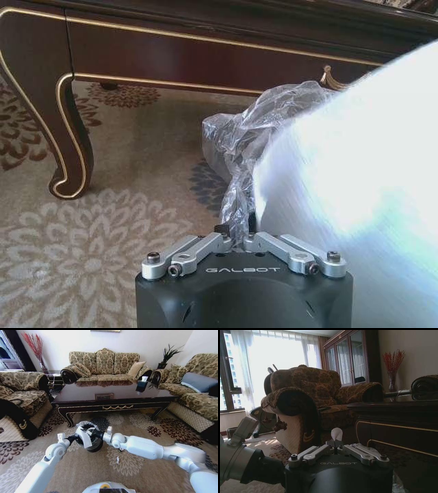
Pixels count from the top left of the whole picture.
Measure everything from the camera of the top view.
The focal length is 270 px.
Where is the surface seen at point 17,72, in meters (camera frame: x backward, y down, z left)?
(-0.446, -0.160, 0.338)

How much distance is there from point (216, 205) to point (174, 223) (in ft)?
0.408

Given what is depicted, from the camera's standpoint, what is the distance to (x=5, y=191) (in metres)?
0.613

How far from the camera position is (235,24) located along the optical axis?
457 millimetres

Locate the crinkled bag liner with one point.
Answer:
[236, 146]

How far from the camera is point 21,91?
46.9cm

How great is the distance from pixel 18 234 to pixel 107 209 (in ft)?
0.565

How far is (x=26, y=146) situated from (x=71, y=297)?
0.497 m

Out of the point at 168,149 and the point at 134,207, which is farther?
the point at 168,149

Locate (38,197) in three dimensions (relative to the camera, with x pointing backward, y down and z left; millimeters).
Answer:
(-618, 69, 419)

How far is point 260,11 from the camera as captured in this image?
447 millimetres

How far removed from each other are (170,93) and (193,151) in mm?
463

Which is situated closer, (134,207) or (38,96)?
(38,96)

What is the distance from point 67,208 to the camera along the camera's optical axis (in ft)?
1.998

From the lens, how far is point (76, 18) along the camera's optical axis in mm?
413

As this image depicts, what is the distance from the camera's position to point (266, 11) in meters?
0.449

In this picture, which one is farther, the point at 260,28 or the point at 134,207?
the point at 134,207

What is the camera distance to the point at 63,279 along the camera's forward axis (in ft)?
1.577
